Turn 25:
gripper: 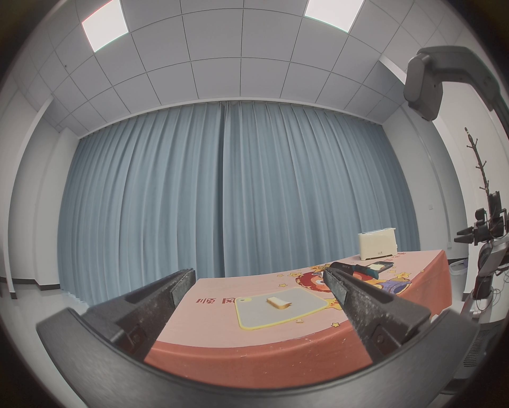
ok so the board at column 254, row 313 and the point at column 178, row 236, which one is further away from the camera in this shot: the point at column 178, row 236
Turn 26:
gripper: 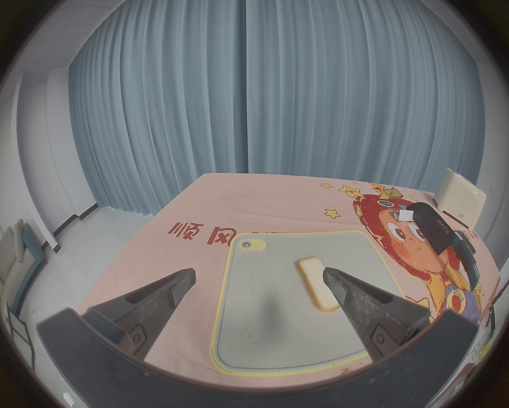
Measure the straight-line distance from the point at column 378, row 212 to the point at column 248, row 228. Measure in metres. 0.33 metres
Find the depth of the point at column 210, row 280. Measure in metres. 0.17 metres
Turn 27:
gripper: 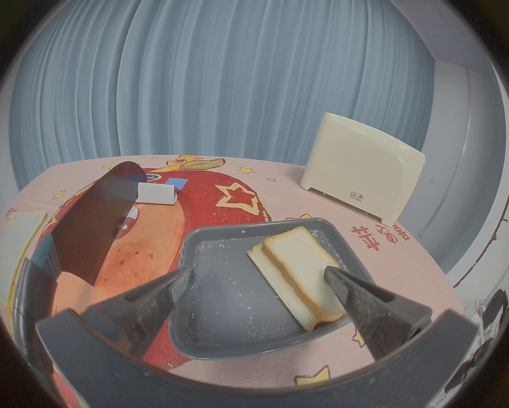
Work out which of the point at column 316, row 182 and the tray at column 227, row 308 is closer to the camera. the tray at column 227, row 308
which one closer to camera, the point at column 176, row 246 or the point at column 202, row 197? the point at column 176, row 246
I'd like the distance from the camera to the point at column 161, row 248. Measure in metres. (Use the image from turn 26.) 0.21 metres
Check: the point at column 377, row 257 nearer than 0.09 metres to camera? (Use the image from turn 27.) no
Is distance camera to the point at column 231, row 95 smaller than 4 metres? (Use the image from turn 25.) yes
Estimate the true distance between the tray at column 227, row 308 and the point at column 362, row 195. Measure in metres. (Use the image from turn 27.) 0.28 metres
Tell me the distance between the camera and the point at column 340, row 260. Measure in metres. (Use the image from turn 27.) 0.13 metres
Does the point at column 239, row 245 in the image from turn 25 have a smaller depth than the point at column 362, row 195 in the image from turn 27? no
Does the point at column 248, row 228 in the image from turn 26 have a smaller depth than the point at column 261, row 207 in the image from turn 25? yes
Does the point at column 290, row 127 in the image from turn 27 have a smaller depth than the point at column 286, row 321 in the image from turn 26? no
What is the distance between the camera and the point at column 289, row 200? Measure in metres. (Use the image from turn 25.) 1.41 metres
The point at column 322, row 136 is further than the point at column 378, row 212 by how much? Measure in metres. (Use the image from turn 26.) 0.52 metres
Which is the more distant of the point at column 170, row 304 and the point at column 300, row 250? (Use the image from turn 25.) the point at column 300, row 250
